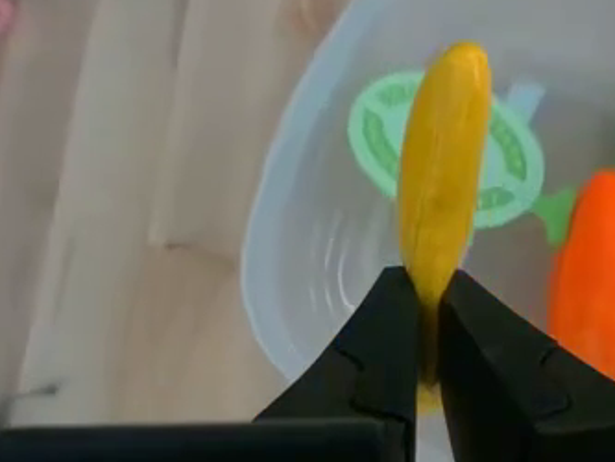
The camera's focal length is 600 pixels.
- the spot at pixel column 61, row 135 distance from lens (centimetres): 28.5
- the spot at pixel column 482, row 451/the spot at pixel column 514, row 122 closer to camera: spot at pixel column 482, row 451
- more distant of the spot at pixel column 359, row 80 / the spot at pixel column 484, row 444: spot at pixel column 359, row 80
